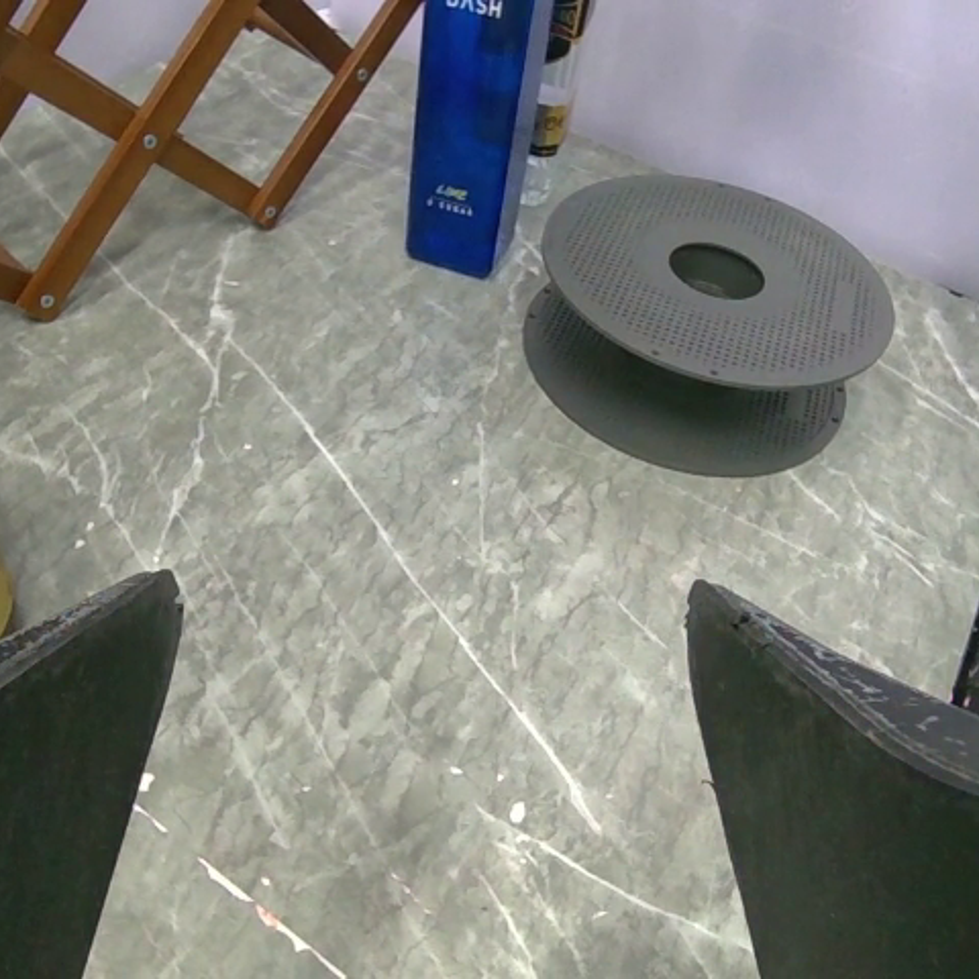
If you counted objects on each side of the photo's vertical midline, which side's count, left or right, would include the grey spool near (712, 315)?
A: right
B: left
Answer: A
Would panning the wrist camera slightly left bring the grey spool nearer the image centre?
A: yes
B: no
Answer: B
